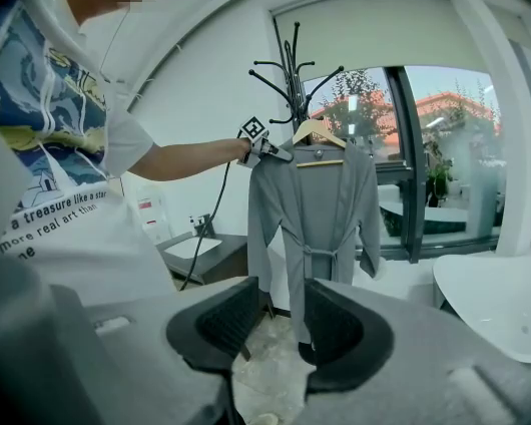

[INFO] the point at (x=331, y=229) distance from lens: 53.2 cm
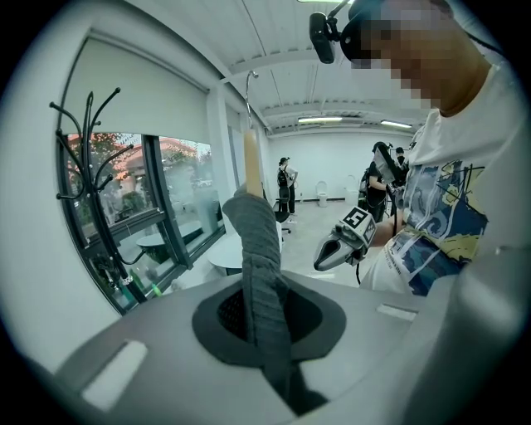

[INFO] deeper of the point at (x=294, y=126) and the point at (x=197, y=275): The point at (x=294, y=126)
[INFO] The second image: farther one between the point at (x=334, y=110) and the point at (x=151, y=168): The point at (x=334, y=110)
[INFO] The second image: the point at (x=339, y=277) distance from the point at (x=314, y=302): 173.7 cm
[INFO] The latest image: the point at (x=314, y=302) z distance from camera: 5.7 cm
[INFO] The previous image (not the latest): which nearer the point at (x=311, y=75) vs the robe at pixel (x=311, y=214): The robe at pixel (x=311, y=214)
